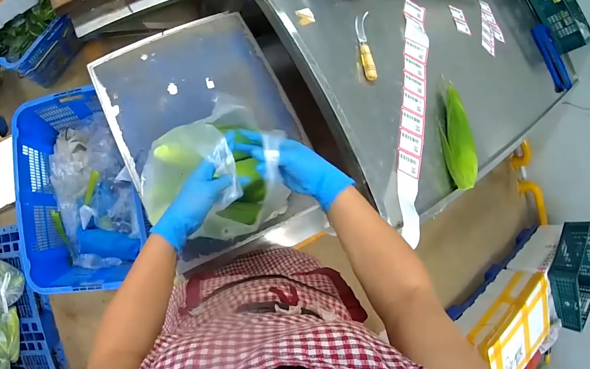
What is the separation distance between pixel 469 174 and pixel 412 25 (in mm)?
409

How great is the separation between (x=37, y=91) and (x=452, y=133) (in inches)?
70.42

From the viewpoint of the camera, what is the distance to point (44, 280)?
2.755 feet

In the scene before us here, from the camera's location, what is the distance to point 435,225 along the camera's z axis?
1600 millimetres

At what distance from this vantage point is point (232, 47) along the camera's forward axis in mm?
810

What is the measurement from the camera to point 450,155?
708 millimetres

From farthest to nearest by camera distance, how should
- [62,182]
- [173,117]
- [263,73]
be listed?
[62,182] → [263,73] → [173,117]

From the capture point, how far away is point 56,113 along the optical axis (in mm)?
1002

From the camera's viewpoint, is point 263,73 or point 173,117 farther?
point 263,73

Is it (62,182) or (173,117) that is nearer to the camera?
(173,117)

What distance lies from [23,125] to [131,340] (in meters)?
1.030

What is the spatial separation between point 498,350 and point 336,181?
1.428 metres

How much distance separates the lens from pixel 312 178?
0.459 meters

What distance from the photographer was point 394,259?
378mm

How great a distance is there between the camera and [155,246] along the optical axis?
0.379 metres

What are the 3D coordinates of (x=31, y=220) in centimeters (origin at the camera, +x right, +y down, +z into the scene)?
(-89.5, 11.0, 81.5)

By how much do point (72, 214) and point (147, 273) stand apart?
0.979 metres

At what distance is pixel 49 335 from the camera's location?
0.972 meters

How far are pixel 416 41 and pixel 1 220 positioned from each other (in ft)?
5.763

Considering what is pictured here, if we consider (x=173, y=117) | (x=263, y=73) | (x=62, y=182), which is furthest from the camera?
(x=62, y=182)

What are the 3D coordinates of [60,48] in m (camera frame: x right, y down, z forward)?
(-0.970, -0.637, 1.021)

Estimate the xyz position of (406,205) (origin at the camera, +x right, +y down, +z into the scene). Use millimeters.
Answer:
(240, 41, 655)
